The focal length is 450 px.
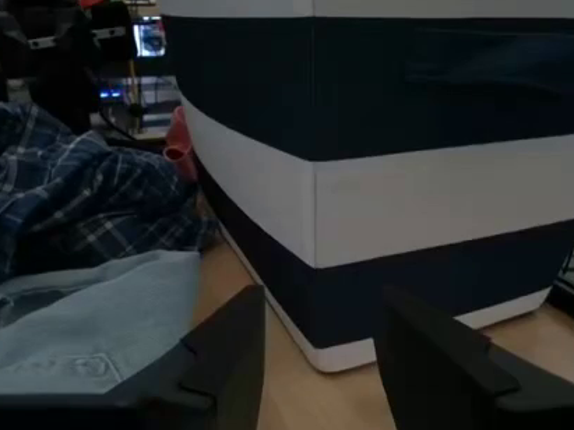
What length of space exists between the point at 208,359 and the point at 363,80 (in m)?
0.17

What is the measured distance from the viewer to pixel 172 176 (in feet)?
1.51

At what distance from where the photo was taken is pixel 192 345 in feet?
0.24

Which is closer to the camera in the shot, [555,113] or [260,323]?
[260,323]

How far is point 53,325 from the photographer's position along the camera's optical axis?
25.1 cm

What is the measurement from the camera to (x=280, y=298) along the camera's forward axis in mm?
320

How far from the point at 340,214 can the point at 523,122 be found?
0.370 feet

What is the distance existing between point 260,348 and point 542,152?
24.1 cm

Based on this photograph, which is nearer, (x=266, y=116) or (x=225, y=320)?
(x=225, y=320)

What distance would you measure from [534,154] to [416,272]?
9.6 centimetres

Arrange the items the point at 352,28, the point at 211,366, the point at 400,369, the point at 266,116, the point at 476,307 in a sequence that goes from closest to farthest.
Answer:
1. the point at 211,366
2. the point at 400,369
3. the point at 352,28
4. the point at 266,116
5. the point at 476,307

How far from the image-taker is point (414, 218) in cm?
25.7

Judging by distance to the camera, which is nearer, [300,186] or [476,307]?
[300,186]

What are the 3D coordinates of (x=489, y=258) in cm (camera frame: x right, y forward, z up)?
(13.0, 29.6, -2.8)

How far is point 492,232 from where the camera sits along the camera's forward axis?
0.28 metres

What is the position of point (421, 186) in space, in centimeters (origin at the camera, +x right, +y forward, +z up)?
(7.2, 24.8, 1.5)

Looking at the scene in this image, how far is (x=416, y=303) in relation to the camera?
9.4cm

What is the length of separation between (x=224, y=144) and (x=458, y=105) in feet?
0.55

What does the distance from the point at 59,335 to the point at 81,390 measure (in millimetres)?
46

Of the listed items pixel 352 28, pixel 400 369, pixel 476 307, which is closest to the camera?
pixel 400 369

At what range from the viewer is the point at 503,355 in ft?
0.23

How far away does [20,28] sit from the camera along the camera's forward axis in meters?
0.46

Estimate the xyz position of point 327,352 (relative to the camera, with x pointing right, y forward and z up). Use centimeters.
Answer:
(2.5, 28.5, -8.6)
